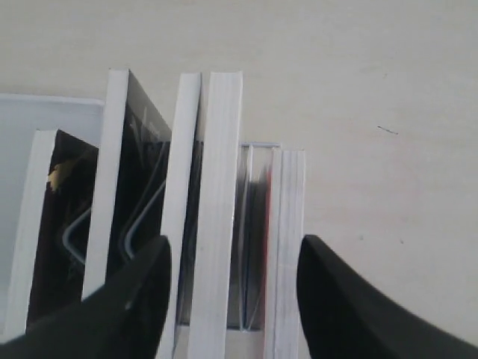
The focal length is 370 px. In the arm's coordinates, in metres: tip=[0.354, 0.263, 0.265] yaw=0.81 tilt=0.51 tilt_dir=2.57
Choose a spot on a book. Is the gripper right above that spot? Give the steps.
Book: pixel (47, 272)
Where the gripper would land: (252, 239)
Error right in the image: about -0.106 m
Error up in the image: about -0.016 m
Image right, in the arm's axes = (cos(yaw), sin(yaw)) = (cos(0.81), sin(0.81)) = (0.689, 0.724)
Image up, in the arm's axes = (-sin(yaw), cos(yaw)) = (-0.724, 0.689)
Move = error right * image right + error up * image up = -0.106 * (0.689, 0.724) + (-0.016) * (-0.724, 0.689) = (-0.061, -0.088) m
Goal = tip + move = (0.354, 0.263) + (-0.061, -0.088) = (0.293, 0.175) m
Distance to move = sqrt((-0.061)^2 + (-0.088)^2) = 0.107 m
Lined up (within 0.02 m)? 0.107 >= 0.02, so no
